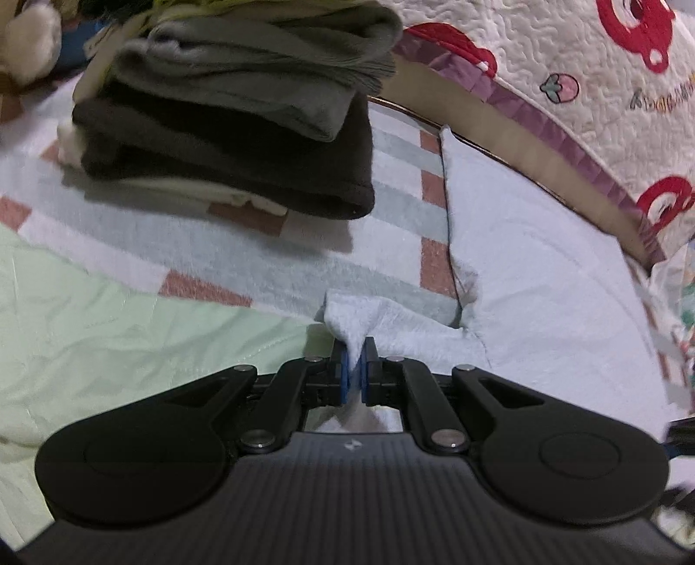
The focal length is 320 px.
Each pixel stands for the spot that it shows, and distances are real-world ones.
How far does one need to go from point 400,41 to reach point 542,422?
0.564 meters

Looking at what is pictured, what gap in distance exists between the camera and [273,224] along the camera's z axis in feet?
0.901

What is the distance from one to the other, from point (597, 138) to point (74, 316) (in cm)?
79.1

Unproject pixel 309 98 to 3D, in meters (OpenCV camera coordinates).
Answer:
(-0.028, -0.119, 0.202)

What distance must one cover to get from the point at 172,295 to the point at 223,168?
9.9 centimetres

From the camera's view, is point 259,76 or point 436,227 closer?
point 259,76

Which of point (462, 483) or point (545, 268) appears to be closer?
point (462, 483)

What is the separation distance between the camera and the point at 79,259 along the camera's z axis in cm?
18.8

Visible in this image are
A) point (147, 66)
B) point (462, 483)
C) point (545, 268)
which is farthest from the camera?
point (545, 268)

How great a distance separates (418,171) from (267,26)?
0.291 meters

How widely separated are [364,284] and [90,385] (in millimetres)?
216

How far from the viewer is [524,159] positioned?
1.828 ft

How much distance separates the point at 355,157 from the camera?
0.249 metres

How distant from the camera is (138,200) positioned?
0.775ft

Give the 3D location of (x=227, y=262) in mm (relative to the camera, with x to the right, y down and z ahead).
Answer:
(-94, -6, 238)

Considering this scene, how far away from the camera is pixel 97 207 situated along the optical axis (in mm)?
216

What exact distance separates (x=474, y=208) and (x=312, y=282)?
265mm

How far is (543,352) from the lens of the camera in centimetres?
29.4

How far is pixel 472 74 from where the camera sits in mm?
419

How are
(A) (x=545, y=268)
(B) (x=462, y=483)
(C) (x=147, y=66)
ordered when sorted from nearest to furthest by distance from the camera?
(B) (x=462, y=483) → (C) (x=147, y=66) → (A) (x=545, y=268)

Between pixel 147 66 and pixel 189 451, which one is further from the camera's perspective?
pixel 147 66

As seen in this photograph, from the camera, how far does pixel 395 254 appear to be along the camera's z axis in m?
0.306

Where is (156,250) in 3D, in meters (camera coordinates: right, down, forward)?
(-0.150, -0.015, 0.219)
